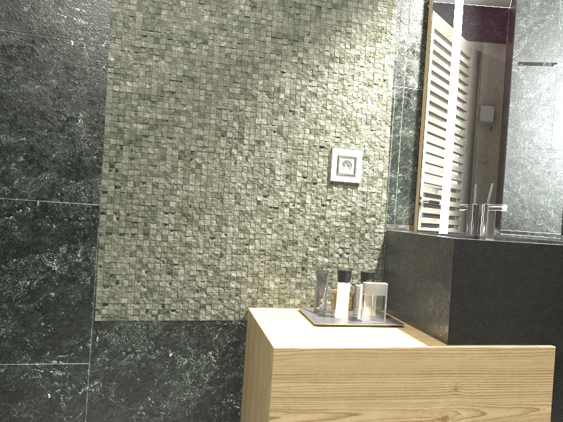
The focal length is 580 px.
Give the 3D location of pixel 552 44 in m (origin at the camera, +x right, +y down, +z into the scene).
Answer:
(1.16, -0.72, 2.36)

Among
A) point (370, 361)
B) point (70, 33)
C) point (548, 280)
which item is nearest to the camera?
point (370, 361)

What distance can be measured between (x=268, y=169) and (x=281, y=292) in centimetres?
47

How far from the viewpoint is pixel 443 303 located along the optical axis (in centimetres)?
173

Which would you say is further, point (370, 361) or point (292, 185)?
point (292, 185)

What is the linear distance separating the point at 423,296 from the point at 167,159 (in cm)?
102

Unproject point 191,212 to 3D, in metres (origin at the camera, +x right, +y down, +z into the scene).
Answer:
(-0.32, 0.01, 2.17)

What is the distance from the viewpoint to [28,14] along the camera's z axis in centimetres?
209

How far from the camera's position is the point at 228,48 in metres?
2.19

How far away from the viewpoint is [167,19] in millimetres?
2153

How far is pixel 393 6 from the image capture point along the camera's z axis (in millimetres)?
2290

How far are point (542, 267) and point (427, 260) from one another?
0.37 meters

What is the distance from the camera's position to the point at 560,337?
1750mm

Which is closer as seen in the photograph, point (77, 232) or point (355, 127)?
point (77, 232)

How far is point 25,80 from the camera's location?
2087 mm

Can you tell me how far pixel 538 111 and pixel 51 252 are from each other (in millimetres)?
1959

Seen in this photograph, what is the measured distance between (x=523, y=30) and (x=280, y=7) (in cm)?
102

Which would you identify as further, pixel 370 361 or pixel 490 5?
pixel 490 5

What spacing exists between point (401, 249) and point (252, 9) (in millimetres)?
1043

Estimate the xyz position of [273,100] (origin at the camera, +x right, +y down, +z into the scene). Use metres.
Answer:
(-0.03, -0.42, 2.22)

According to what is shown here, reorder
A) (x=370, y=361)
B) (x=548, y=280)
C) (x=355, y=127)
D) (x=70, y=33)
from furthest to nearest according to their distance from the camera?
(x=355, y=127)
(x=70, y=33)
(x=548, y=280)
(x=370, y=361)

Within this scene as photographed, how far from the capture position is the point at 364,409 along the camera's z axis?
1.62 metres

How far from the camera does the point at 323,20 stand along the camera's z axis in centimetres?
225
